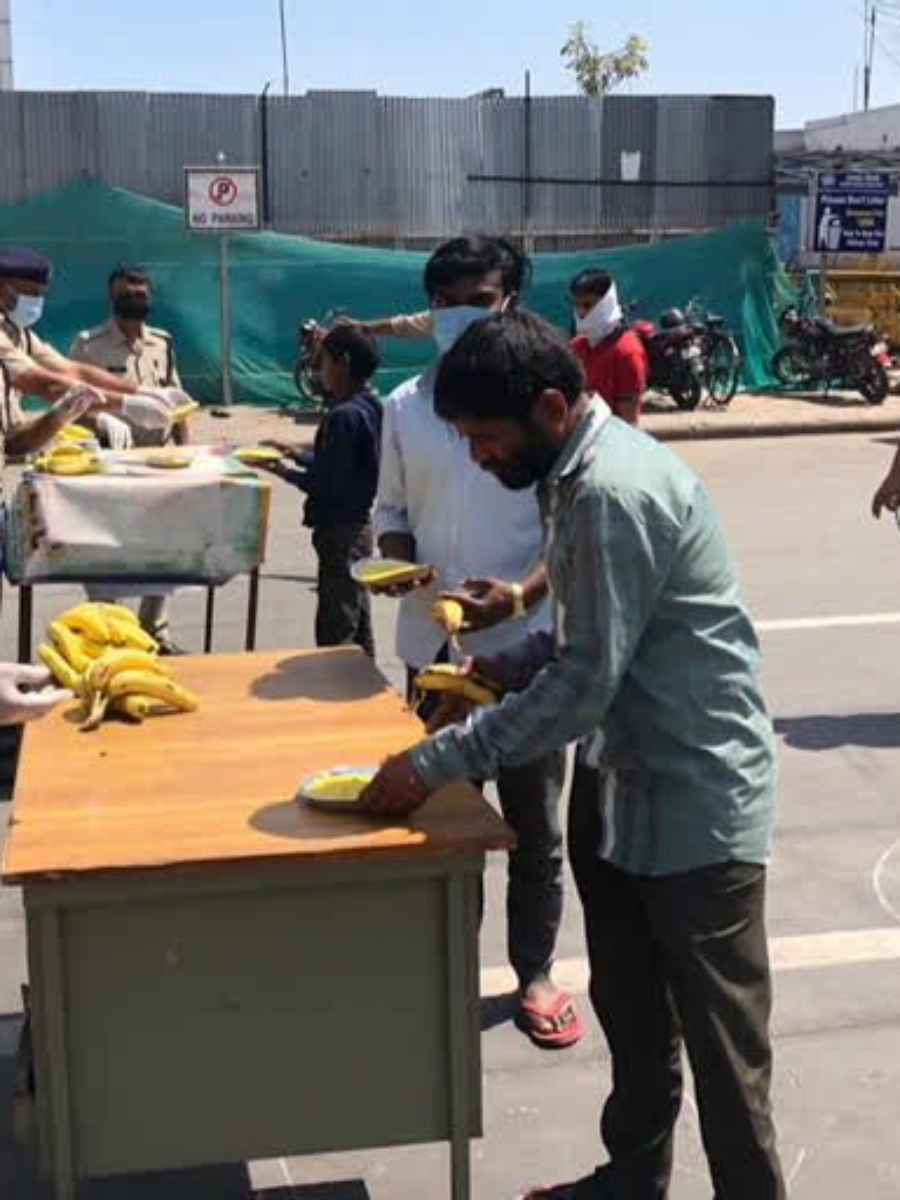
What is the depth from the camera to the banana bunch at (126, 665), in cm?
373.0
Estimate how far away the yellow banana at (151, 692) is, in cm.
365.2
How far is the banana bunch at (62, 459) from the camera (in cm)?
627.7
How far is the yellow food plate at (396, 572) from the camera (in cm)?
387.9
